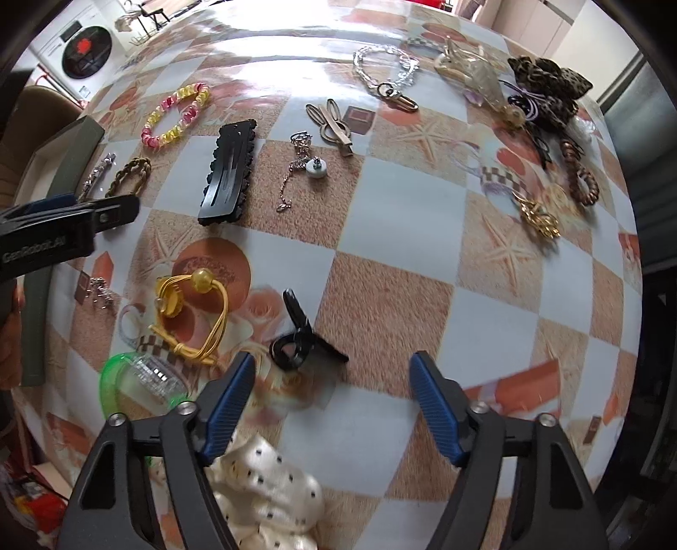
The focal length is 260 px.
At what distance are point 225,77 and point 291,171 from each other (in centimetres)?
14.4

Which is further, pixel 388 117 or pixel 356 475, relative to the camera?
pixel 388 117

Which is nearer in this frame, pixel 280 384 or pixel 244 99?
pixel 280 384

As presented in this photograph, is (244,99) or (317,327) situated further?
(244,99)

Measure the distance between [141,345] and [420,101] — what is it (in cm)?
25.8

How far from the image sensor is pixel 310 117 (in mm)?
149

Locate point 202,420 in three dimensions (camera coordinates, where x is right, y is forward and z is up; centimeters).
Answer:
(-4.2, 6.9, -4.2)

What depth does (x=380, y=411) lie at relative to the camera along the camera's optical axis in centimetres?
12.1

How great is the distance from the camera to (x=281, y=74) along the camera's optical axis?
15.9cm

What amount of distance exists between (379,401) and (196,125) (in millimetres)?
229

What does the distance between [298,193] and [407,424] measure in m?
0.140

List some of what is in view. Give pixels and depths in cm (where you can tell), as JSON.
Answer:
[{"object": "cream dotted bow", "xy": [267, 487], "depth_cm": 8.2}, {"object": "black snap clip", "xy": [229, 173], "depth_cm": 13.8}, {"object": "yellow hair tie", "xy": [191, 309]}, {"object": "green clear clip", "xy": [140, 377]}, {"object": "leopard scrunchie", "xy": [548, 84]}]

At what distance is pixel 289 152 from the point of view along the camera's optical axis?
0.475 feet

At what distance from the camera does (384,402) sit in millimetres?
122

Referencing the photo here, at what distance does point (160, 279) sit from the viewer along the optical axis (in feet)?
0.430

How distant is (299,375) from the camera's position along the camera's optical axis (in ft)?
0.412

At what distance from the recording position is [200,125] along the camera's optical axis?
153 millimetres

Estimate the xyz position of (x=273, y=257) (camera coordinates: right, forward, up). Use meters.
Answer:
(-0.031, 0.135, 0.017)
